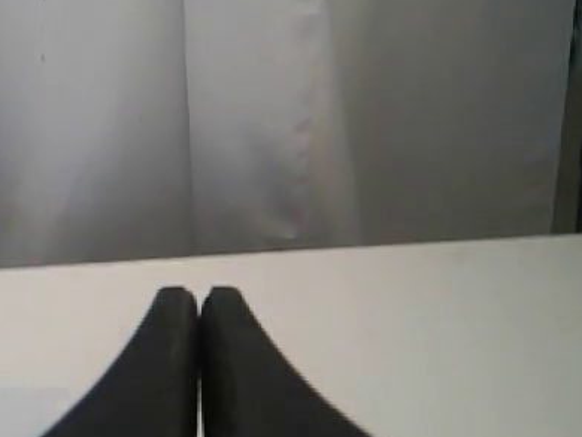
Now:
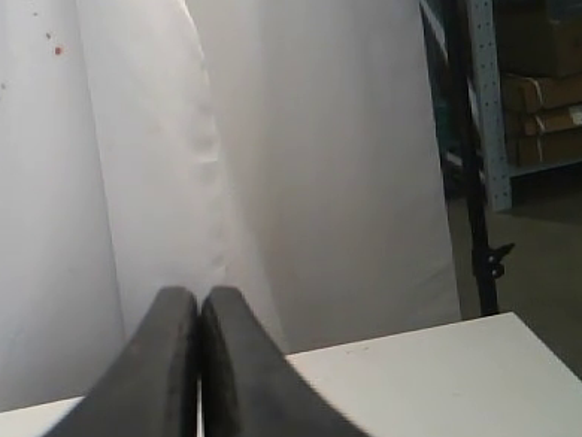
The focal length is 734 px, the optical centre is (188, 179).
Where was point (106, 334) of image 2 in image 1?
[171, 188]
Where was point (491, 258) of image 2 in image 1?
out of view
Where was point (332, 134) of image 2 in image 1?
out of view
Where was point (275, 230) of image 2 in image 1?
[368, 95]
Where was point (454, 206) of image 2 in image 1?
[576, 88]
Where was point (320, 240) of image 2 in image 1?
[416, 112]
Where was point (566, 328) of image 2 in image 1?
out of view
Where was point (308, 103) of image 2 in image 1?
out of view
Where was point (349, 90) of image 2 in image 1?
out of view
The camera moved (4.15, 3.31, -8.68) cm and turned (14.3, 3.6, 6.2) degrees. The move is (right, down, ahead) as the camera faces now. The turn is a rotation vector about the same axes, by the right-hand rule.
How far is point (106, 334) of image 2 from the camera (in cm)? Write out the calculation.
Same point in image 1: (171, 188)
Lens distortion: small
Corrected for the turn = (171, 188) rotated by (-14.3, -3.6, -6.2) degrees = (134, 380)
Disparity in y = 380 - 334 = 46 px
Pixels from centre = 380 - 179 = 201 px
Depth = (focal length * move down - pixels from centre * move ahead) / disparity = (734 * 3.31 - 201 * (-8.68)) / 46 = (2429.54 - (-1744.68)) / 46 = 4174.22 / 46 = 90.7 cm
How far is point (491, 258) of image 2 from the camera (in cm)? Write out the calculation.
Same point in image 1: out of view, so can't triangulate
Estimated depth ≈ 98.2 cm
